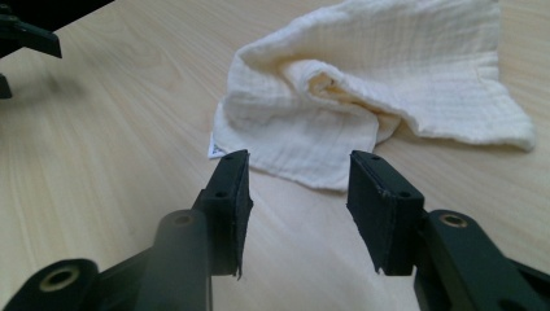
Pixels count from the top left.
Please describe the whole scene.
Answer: A crumpled cream-coloured cloth lies on a light wood-grain surface. Two black gripper fingers reach in from the bottom of the view, and part of another dark object shows at the top left.
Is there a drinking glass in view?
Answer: No, there is no drinking glass in view.
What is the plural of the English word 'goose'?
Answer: Geese
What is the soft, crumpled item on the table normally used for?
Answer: It is normally used for wiping or drying things.
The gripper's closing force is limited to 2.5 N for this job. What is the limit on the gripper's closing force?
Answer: 2.5 N
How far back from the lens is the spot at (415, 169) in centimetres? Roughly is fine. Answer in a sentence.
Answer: The depth is 18 cm.
